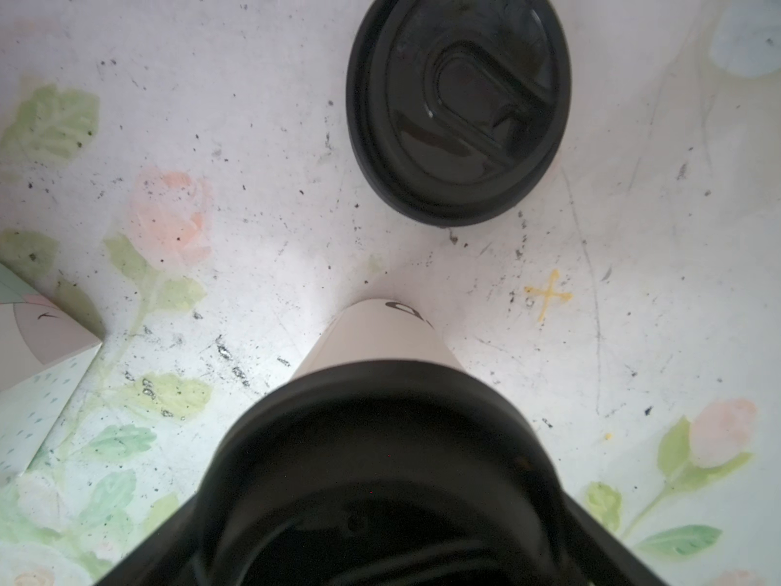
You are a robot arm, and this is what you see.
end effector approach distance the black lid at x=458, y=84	76 millimetres.
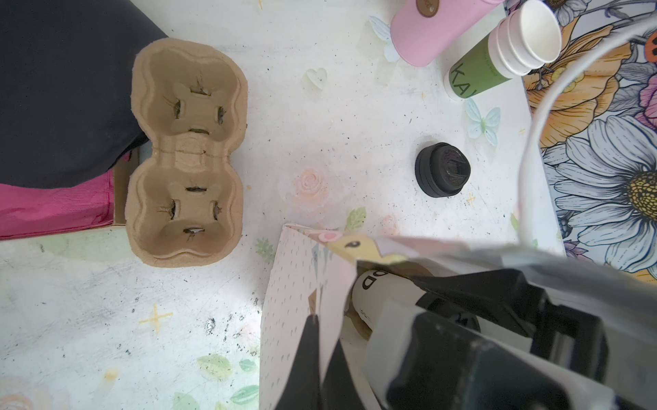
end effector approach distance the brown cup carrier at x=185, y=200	179 millimetres.
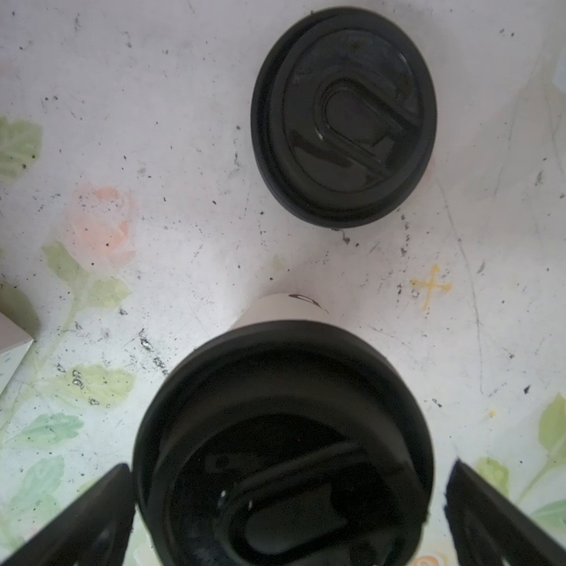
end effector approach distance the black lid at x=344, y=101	97 millimetres.
